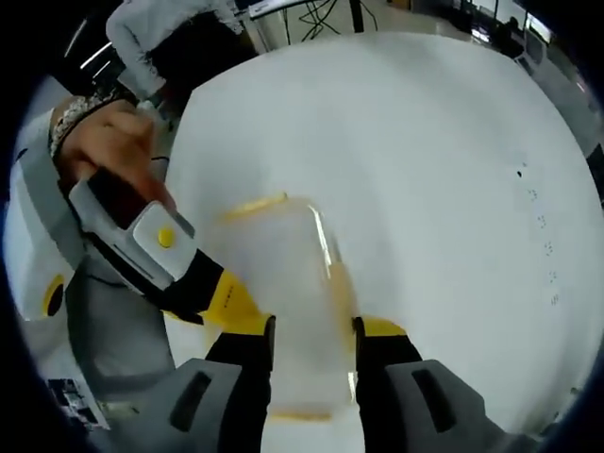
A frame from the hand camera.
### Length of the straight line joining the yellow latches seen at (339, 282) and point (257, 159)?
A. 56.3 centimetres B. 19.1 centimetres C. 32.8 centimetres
B

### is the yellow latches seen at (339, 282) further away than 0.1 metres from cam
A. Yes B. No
A

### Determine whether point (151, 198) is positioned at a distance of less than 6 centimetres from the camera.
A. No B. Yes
A

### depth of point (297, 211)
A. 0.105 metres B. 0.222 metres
B

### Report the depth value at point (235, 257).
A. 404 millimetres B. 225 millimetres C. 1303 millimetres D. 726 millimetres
B

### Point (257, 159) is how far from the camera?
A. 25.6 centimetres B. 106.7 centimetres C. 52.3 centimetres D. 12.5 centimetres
A

